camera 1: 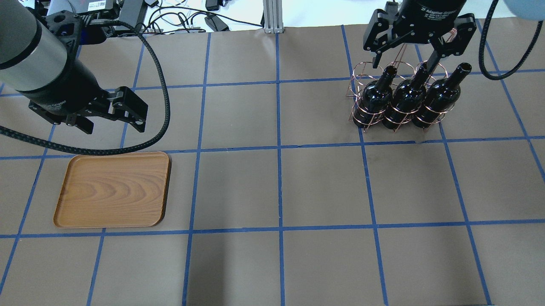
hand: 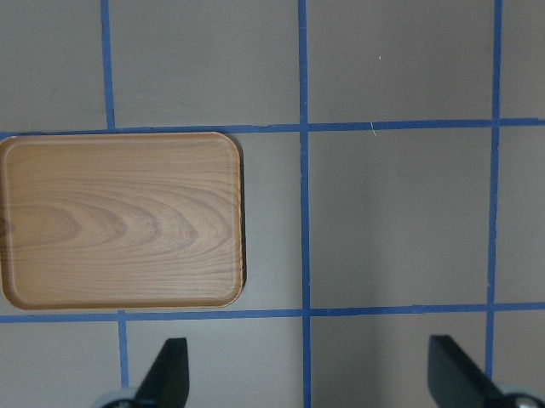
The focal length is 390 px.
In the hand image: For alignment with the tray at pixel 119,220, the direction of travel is left.
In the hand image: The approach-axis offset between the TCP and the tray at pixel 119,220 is 0.347 m.
